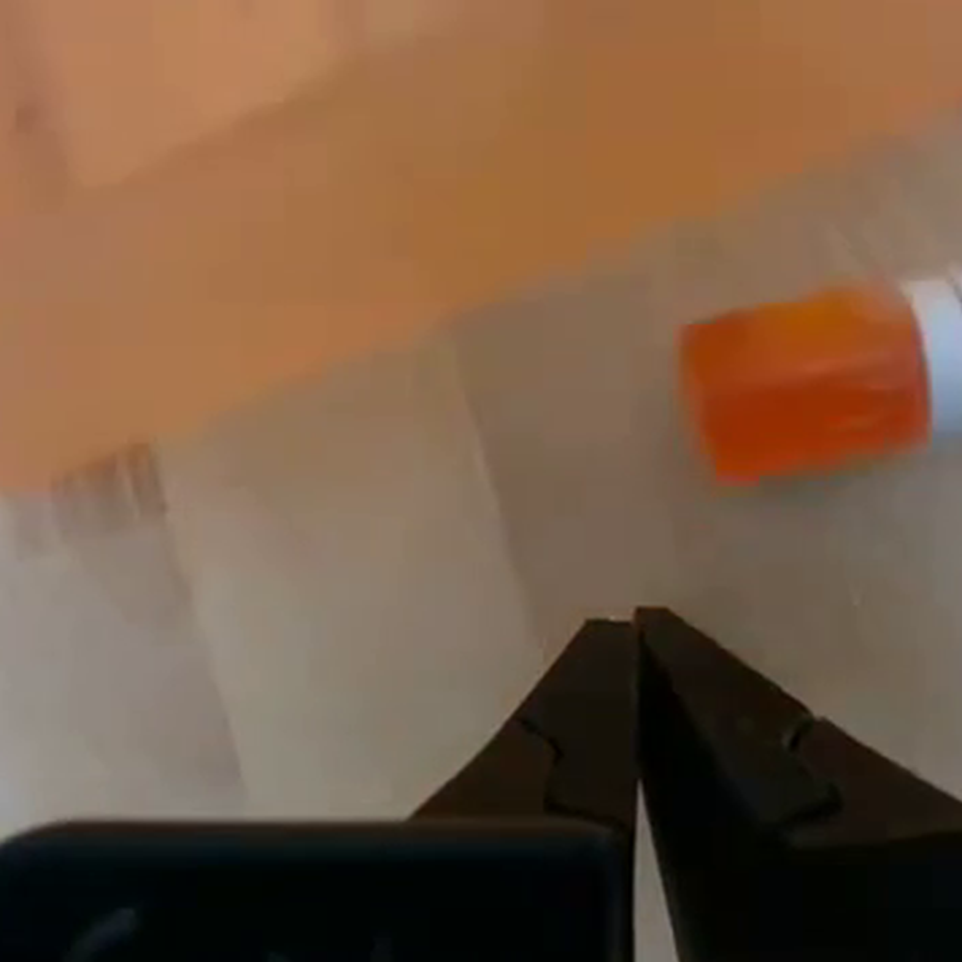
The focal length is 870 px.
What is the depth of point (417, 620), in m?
0.114
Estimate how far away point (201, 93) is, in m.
0.124
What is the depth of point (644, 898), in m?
0.107
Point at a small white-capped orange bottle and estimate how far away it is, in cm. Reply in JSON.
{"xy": [833, 376], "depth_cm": 9.7}
